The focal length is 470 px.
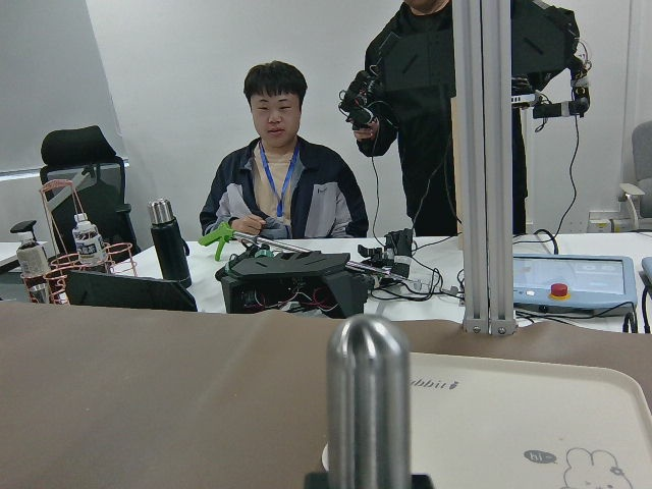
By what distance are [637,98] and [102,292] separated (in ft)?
7.801

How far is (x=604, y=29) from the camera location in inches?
83.37

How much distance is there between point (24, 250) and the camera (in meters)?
1.156

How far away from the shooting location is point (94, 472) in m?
0.510

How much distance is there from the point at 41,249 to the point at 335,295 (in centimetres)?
79.0

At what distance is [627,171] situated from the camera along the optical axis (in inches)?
90.59

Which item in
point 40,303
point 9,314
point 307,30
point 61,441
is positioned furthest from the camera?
point 307,30

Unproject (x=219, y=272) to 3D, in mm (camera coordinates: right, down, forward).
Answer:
(-260, 71, 1136)

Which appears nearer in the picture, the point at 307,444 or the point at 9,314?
the point at 307,444

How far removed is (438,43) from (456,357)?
817 millimetres

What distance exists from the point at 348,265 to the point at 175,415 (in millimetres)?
601

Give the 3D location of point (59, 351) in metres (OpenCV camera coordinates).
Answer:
(-0.450, 0.183, 0.790)

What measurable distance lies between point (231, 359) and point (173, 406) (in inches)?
4.45

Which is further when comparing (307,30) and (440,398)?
(307,30)

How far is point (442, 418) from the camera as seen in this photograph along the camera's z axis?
1.688ft

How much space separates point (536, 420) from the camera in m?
0.491

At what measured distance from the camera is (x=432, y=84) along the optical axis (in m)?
1.154

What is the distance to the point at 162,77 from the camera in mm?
2822

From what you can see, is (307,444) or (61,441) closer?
(307,444)

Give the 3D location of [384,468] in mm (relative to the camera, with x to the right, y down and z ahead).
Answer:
(12, 47, 98)

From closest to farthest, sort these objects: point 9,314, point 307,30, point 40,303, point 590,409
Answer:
point 590,409
point 9,314
point 40,303
point 307,30

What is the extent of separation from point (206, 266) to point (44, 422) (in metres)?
0.817

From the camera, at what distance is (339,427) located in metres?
0.102
